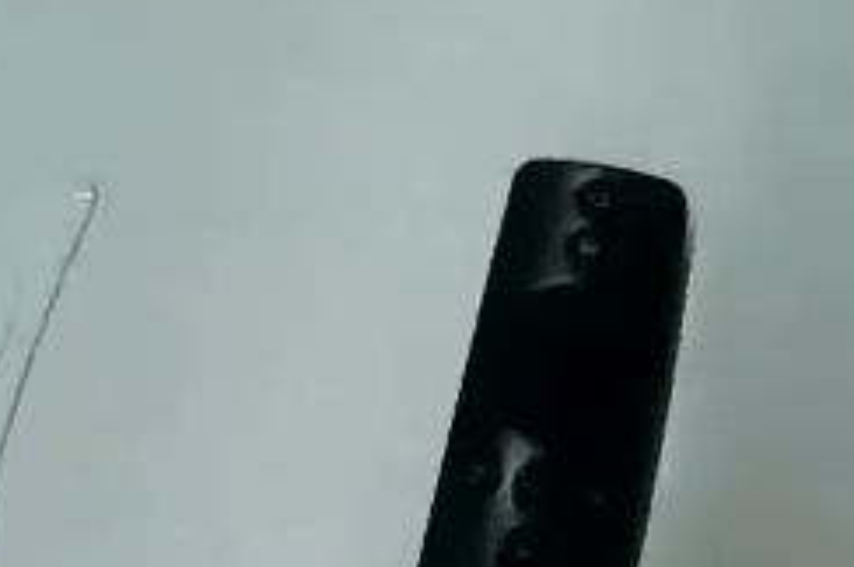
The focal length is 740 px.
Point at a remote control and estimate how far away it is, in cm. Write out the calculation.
Location: (533, 540)
Edges: (430, 518), (638, 566)
Apparent span = sqrt((638 - 430)**2 + (566 - 518)**2) = 213 px
Actual span ~ 4.0 cm
Depth = focal length * actual span / apparent span = 740 * 4.0 / 213 = 13.9 cm
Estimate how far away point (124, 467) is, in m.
0.149
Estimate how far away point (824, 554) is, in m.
0.133
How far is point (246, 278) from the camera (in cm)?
16.1
